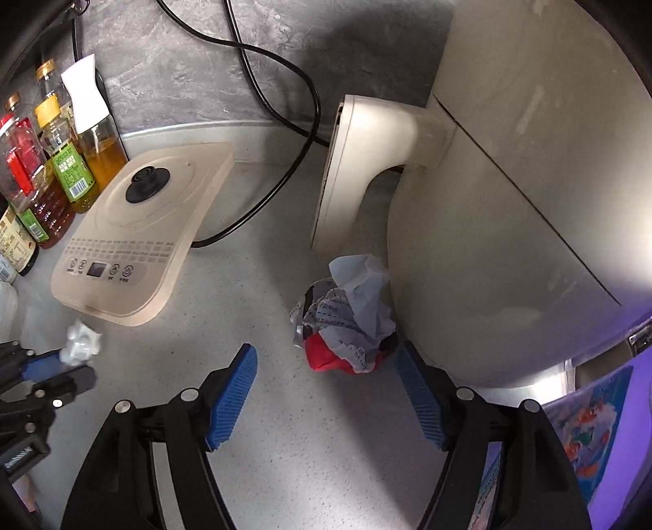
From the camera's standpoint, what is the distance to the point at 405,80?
179 millimetres

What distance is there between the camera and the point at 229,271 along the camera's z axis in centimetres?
19.1

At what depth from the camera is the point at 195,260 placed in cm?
19.4

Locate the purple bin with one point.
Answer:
(591, 428)

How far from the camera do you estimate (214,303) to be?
17.5cm

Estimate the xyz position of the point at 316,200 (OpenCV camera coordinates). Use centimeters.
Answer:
(-0.9, -7.9, 24.2)

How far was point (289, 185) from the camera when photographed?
0.828 ft

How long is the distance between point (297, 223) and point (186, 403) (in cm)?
18.3

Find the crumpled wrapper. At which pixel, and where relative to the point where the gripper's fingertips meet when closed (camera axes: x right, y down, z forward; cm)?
(346,318), offset (1.0, -1.6, 0.0)

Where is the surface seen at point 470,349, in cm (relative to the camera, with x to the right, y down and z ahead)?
(7.5, 3.6, 11.2)

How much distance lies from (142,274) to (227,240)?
82 millimetres

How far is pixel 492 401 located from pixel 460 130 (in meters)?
0.188

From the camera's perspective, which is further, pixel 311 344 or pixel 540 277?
pixel 311 344

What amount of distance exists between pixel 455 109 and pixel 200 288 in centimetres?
20.5

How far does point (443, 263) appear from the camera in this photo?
0.110 m

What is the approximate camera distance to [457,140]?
8.6 cm

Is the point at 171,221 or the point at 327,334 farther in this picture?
the point at 171,221

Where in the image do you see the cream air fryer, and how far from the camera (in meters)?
[509,204], 0.066 meters

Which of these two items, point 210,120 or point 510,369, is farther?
point 210,120

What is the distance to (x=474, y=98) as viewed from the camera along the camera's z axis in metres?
0.069
